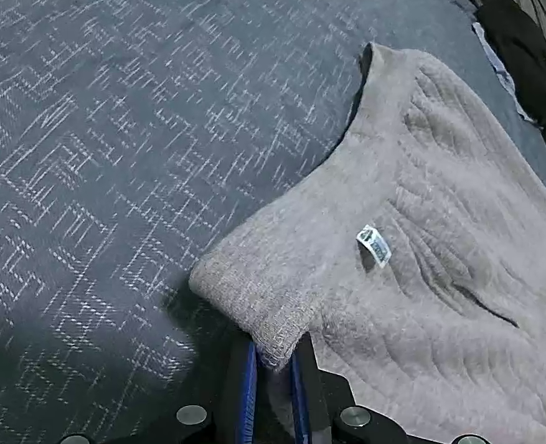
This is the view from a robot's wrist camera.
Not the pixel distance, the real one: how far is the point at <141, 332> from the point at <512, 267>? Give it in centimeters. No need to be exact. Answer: 30
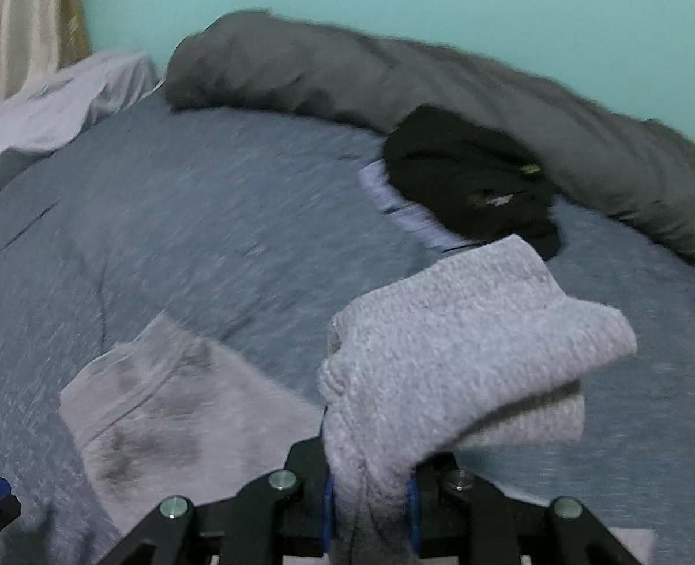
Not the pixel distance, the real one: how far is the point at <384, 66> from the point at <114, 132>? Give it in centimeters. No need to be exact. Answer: 74
